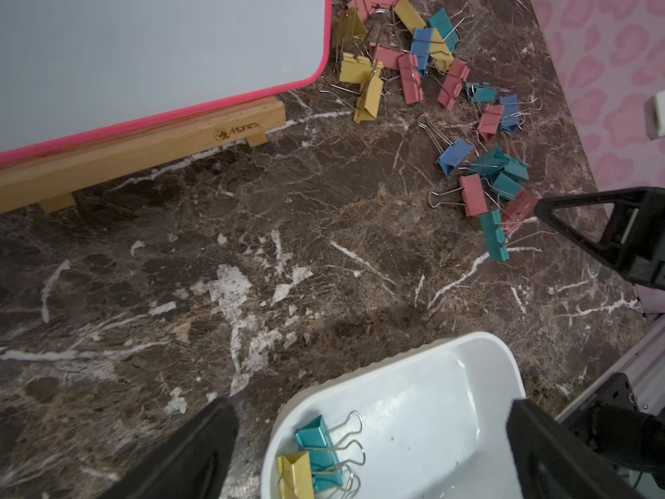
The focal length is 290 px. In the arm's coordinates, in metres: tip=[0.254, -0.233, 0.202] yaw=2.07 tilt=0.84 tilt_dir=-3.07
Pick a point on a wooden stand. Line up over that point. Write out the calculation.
Wooden stand: pixel (44, 180)
Going straight down, the gripper lands at: (284, 366)
Error right in the image ≈ -0.156 m
Error up in the image ≈ 0.108 m
Image right, in the arm's axes = (cos(yaw), sin(yaw)) = (cos(2.07), sin(2.07)) = (-0.479, 0.878)
Image up, in the arm's axes = (-sin(yaw), cos(yaw)) = (-0.878, -0.479)
Move = error right × image right + error up × image up = -0.156 × (-0.479, 0.878) + 0.108 × (-0.878, -0.479) = (-0.020, -0.189) m
Goal = tip + move = (0.254, -0.233) + (-0.020, -0.189) = (0.234, -0.422) m
Length of the move = √((-0.020)² + (-0.189)²) = 0.190 m
Lined up already (within 0.02 m)? 0.190 ≥ 0.02, so no
